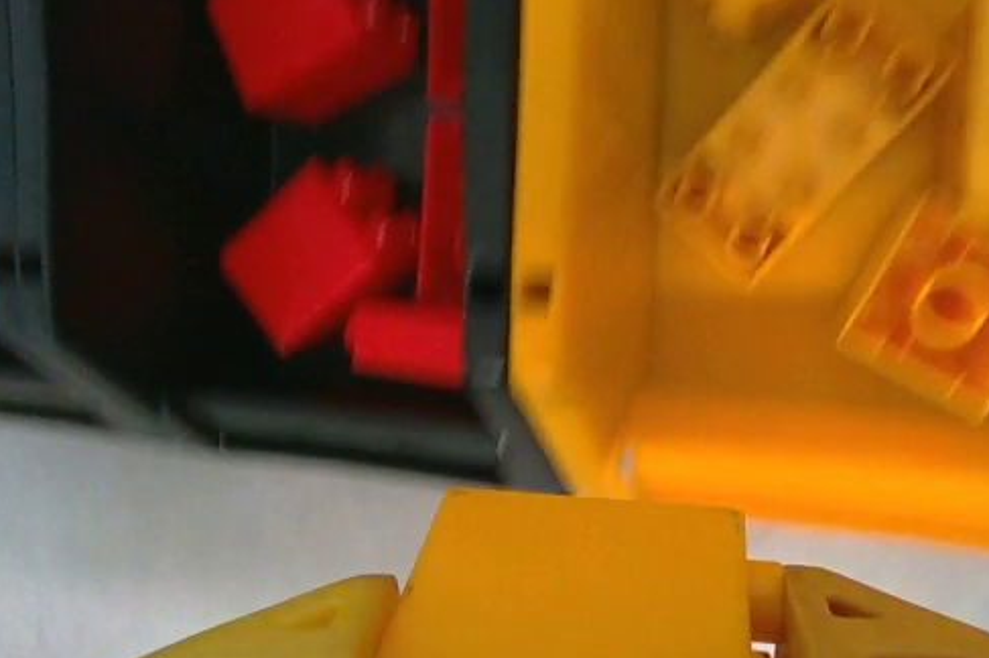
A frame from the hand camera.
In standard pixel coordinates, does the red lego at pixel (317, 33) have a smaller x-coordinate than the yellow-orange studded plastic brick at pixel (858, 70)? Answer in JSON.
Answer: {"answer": "yes"}
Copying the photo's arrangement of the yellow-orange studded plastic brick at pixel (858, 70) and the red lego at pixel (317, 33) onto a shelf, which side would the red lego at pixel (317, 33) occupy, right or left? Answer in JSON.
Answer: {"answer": "left"}
